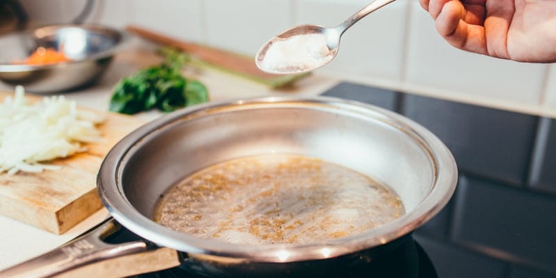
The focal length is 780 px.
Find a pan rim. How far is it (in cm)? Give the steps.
Location: (278, 251)
Opposite edges: (100, 193), (456, 182)
Span in the image = sqrt((456 - 100)**2 + (193 - 182)**2) = 356 px
Actual span ~ 24.6 cm
Distance from the camera = focal length * actual span / span in the image = 780 * 24.6 / 356 = 53.9 cm
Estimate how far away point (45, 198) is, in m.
0.630
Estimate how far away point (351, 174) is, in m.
0.690
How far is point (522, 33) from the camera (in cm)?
60.8
